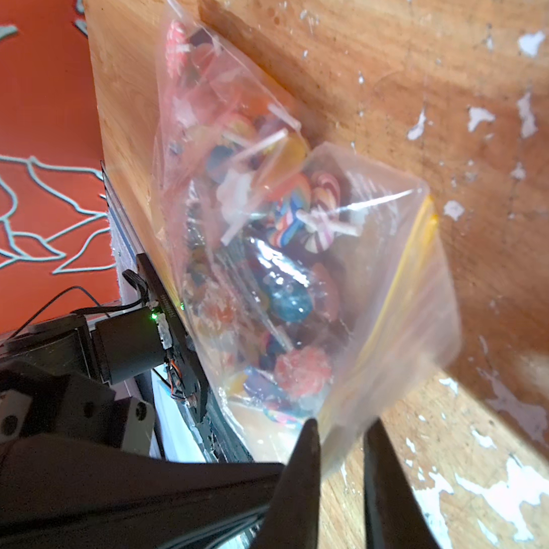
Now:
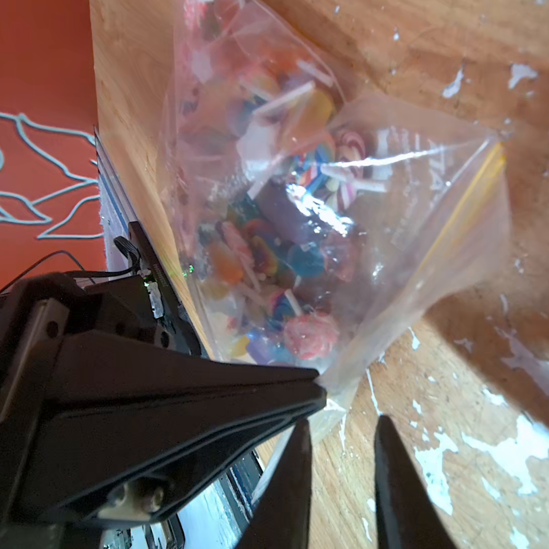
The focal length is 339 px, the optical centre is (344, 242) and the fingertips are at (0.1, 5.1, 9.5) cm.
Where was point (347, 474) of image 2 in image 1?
[351, 510]
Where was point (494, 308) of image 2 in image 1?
[475, 349]
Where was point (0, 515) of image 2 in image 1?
out of view
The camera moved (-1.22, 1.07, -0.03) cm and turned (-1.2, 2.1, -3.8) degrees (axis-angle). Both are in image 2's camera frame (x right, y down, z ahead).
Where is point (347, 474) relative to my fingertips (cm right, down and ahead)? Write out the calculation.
Match in image 1: (351, 510)
Lens distortion: small
Corrected for the turn = (351, 510) rotated by (1.2, -2.1, 3.8) degrees = (321, 498)
Parallax in x = 321 - 347 = -26 px
Pixels from centre = 321 - 344 = -23 px
Depth = (focal length * move right - pixels from centre * move ahead) / parallax = (339 * (-1.22) - (-23) * (-0.03)) / (-26) = (-413.58 - 0.69) / (-26) = -414.27 / (-26) = 15.9 cm
Right of the camera: about 0.2 cm
Down from the camera: about 10.1 cm
From the fingertips = (right, down, depth) - fingertips = (0.2, 10.1, 15.9) - (0.1, 5.1, 9.5) = (0.1, 5.0, 6.4) cm
Would the fingertips close on that exact spot? no
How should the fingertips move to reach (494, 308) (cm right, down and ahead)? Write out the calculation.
Match in image 1: (475, 349)
Lens distortion: small
Corrected for the turn = (475, 349) rotated by (1.2, -2.1, 3.8) degrees = (453, 348)
Parallax in x = 453 - 494 = -41 px
Pixels from centre = 453 - 344 = 109 px
Depth = (focal length * move right - pixels from centre * move ahead) / parallax = (339 * (-1.22) - 109 * (-0.03)) / (-41) = (-413.58 - (-3.27)) / (-41) = -410.31 / (-41) = 10.0 cm
Right of the camera: about 4.5 cm
Down from the camera: about 1.8 cm
From the fingertips = (right, down, depth) - fingertips = (4.5, 1.8, 10.0) - (0.1, 5.1, 9.5) = (4.4, -3.3, 0.5) cm
Would the fingertips close on that exact spot? no
